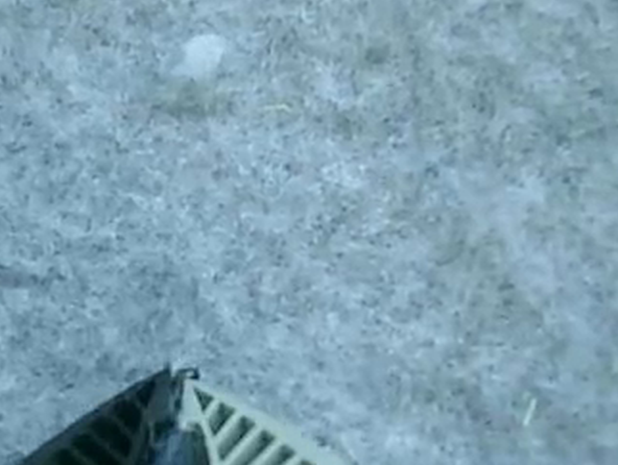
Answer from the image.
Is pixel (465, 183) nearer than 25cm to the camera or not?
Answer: Yes
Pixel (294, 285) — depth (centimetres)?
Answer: 13.3cm
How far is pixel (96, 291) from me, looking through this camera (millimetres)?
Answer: 134mm
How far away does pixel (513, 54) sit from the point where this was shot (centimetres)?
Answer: 13.5cm
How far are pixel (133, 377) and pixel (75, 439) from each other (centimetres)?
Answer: 2.4cm
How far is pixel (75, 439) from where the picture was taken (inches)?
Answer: 4.3in
